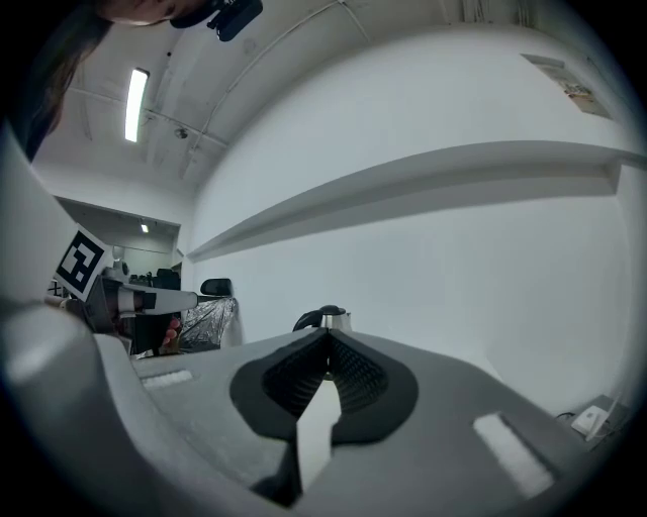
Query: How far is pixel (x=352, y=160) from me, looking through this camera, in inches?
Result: 19.0
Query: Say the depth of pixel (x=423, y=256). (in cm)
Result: 46.0
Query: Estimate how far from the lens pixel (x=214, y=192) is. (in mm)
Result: 1490
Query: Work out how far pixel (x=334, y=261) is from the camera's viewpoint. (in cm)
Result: 65.7
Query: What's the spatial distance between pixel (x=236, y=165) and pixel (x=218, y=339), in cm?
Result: 151.6
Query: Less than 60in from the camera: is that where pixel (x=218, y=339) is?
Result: Yep.
